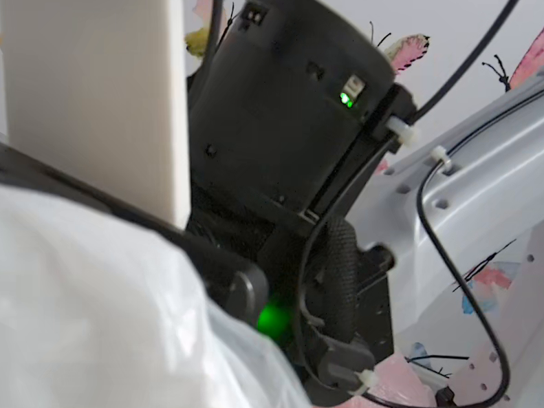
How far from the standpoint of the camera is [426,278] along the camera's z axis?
23.1 centimetres

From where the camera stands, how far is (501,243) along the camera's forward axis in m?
0.257

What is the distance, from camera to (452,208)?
23.3 cm

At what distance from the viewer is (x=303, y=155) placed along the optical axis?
0.142 m

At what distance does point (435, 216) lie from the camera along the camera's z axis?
9.09 inches

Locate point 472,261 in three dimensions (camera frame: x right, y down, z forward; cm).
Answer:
(9.4, 2.8, 24.9)

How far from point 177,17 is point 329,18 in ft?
0.260

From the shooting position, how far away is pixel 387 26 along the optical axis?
26.57 inches

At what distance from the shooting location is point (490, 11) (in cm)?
67.4

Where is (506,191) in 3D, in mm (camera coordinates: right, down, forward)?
(104, -3, 245)

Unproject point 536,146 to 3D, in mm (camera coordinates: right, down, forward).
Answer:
(117, -22, 249)

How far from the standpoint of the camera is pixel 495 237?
253mm

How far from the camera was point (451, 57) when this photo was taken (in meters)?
0.689

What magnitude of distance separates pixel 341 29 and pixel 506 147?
138 mm

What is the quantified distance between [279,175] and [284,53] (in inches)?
1.28
